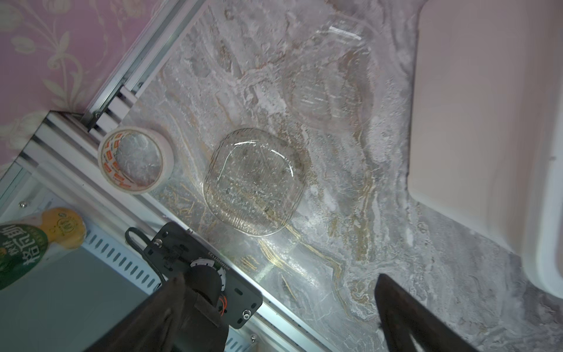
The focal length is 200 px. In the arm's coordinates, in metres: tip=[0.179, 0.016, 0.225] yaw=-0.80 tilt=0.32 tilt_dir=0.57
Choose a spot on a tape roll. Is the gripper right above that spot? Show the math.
Tape roll: at (120, 180)
Spot straight below the gripper: (267, 184)
Error right in the image ≈ -0.212 m
Error up in the image ≈ 0.012 m
Image right, in the arm's axes = (cos(yaw), sin(yaw)) = (cos(-0.80), sin(-0.80)) = (0.697, -0.717)
Image up, in the arm's axes = (-sin(yaw), cos(yaw)) = (0.717, 0.697)
Move = error right × image right + error up × image up = -0.212 × (0.697, -0.717) + 0.012 × (0.717, 0.697) = (-0.139, 0.160) m
Target = tip + move = (0.179, 0.016) + (-0.139, 0.160) = (0.040, 0.176) m
Distance to move = √((-0.139)² + 0.160²) = 0.212 m
Lined up (within 0.02 m)? 0.212 ≥ 0.02, so no
